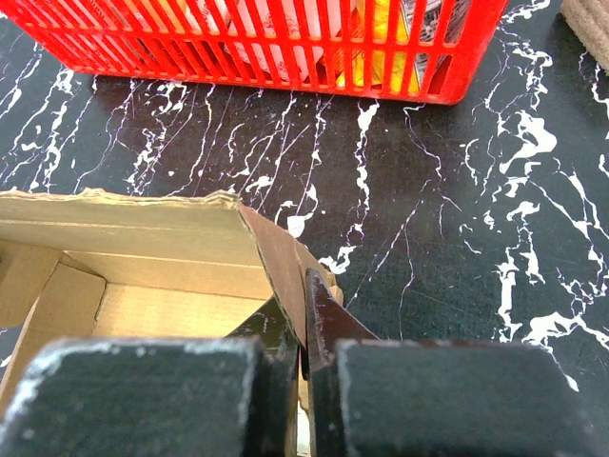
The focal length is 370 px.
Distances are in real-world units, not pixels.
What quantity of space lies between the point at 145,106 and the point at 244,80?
0.355 feet

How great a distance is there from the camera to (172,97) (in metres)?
0.35

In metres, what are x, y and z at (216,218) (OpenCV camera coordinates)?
(-0.031, -0.005, 0.125)

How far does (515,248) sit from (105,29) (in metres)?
0.35

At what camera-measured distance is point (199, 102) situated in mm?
342

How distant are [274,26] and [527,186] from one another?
20.5 centimetres

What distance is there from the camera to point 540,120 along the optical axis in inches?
10.88

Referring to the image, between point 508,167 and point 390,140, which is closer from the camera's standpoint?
point 508,167

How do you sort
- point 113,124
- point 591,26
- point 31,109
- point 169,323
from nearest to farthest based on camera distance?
point 169,323
point 591,26
point 113,124
point 31,109

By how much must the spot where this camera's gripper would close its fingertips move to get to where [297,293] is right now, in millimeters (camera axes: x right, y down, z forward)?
(-1, -2, -43)

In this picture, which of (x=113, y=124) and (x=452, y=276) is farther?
(x=113, y=124)

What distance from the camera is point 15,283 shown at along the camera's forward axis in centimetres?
20.7

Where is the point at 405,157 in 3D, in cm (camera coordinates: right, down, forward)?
(7.4, -5.7, 28.3)

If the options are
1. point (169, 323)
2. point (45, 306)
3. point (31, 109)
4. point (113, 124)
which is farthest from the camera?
point (31, 109)

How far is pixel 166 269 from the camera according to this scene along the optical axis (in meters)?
0.22

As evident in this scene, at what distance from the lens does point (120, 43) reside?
12.14 inches

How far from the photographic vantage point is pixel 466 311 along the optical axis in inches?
9.11

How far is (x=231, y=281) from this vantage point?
22.2 cm

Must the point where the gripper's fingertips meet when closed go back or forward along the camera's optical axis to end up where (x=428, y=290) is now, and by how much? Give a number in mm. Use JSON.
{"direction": "forward", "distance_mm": 91}

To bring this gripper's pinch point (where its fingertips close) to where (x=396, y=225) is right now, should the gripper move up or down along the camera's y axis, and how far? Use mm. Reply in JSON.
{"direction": "up", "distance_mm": 25}

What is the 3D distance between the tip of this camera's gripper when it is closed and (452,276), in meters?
0.13

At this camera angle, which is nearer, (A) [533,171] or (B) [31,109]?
(A) [533,171]

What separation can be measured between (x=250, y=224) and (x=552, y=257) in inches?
8.64

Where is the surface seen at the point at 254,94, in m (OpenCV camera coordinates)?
(-0.048, -0.124, 0.334)

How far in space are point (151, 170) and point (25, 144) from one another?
5.91 inches

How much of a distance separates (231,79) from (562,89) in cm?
26.4

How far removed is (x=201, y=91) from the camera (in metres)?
0.35
